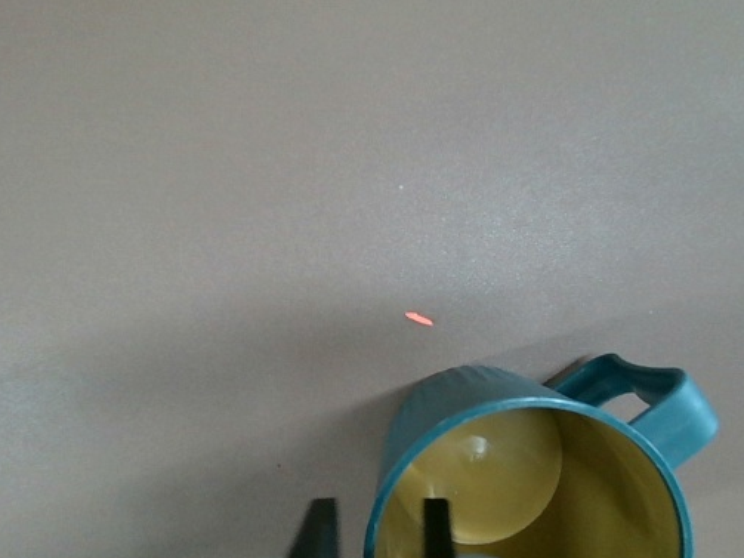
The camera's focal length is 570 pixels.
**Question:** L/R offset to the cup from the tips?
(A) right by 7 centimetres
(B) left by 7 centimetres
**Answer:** (A)

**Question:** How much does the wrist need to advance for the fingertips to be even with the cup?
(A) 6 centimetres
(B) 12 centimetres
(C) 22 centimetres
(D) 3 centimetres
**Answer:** (A)

